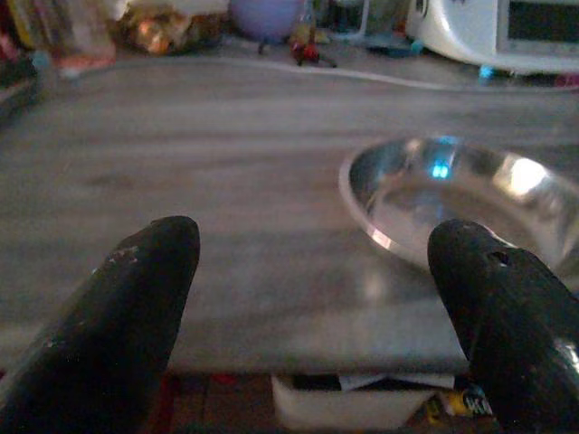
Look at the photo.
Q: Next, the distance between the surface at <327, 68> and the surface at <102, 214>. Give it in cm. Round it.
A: approximately 35 centimetres
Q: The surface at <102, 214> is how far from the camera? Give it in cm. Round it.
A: approximately 21 centimetres
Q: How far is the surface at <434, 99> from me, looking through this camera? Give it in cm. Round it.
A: approximately 40 centimetres
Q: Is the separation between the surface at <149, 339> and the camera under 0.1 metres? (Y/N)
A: Y
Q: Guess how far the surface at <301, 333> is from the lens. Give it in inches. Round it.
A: approximately 6 inches
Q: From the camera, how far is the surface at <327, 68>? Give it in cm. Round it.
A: approximately 46 centimetres
